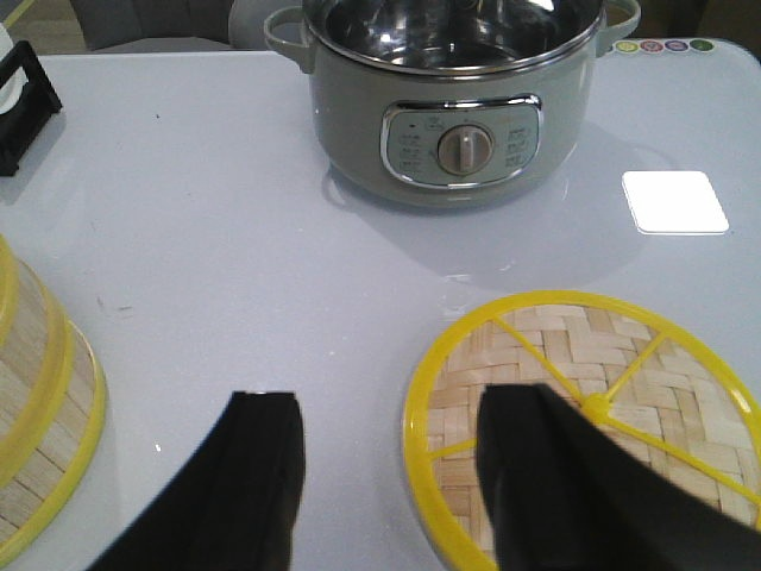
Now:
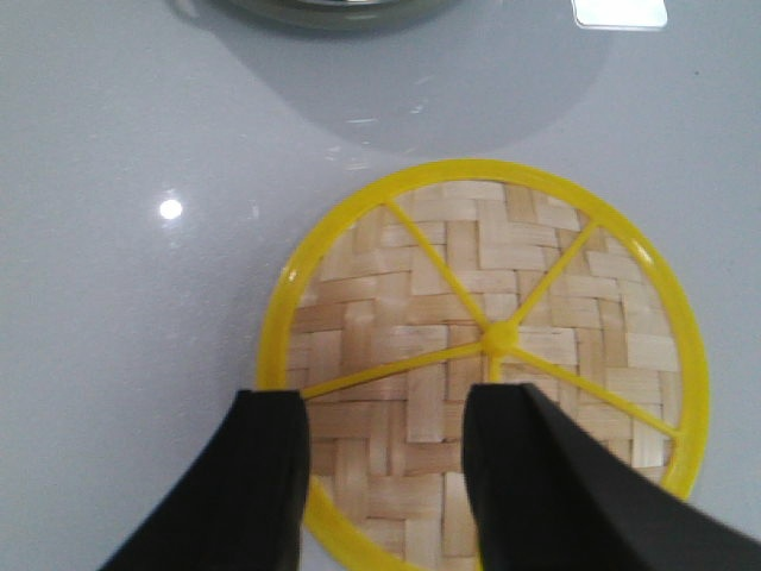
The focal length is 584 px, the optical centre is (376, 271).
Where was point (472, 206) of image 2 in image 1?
[561, 321]
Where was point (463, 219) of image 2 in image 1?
[555, 329]
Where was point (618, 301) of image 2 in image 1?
[691, 391]
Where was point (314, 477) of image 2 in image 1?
[451, 520]
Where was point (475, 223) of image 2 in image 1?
[565, 331]
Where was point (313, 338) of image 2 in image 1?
[444, 413]
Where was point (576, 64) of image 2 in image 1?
[631, 231]
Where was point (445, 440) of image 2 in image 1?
hidden
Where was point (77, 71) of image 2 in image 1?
[264, 239]
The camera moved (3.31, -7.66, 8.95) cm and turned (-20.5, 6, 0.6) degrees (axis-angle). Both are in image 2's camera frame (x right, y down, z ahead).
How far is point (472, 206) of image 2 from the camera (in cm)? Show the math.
In image 1: (561, 321)
Lens distortion: small
Without the rotation = (561, 321) rotated by (20.5, -6, -0.6) degrees = (500, 108)
Parallax in y = 108 − 206 = -98 px
Pixels from centre = 108 − 271 = -163 px
Depth = (focal length × move down − pixels from centre × move ahead) / parallax = (584 × (-7.66) − (-163) × 8.95) / (-98) = (-4473.44 − (-1458.85)) / (-98) = -3014.59 / (-98) = 30.8 cm
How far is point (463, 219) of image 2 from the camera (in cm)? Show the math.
In image 1: (555, 329)
Lens distortion: small
Without the rotation = (555, 329) rotated by (20.5, -6, -0.6) degrees = (493, 116)
Parallax in y = 116 − 219 = -103 px
Pixels from centre = 116 − 271 = -155 px
Depth = (focal length × move down − pixels from centre × move ahead) / parallax = (584 × (-7.66) − (-155) × 8.95) / (-103) = (-4473.44 − (-1387.25)) / (-103) = -3086.19 / (-103) = 30.0 cm
